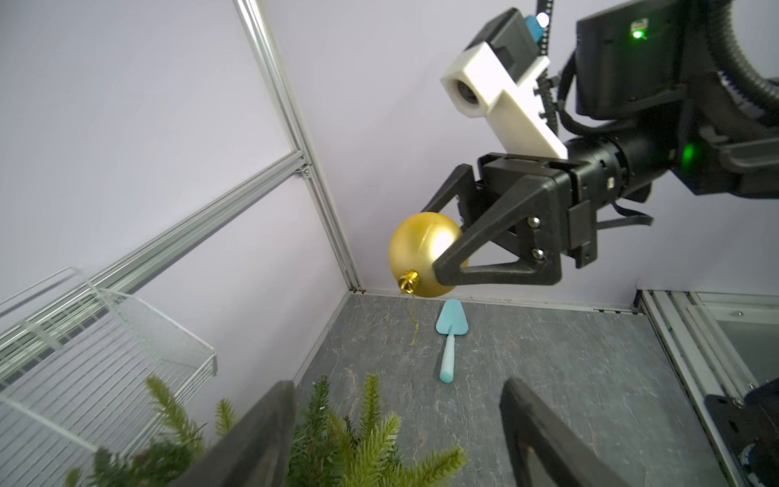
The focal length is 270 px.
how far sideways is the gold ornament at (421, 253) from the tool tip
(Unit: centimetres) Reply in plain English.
1.7 centimeters to the right to line up with the gold ornament at (421, 253).
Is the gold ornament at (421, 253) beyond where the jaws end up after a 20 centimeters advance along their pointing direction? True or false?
false
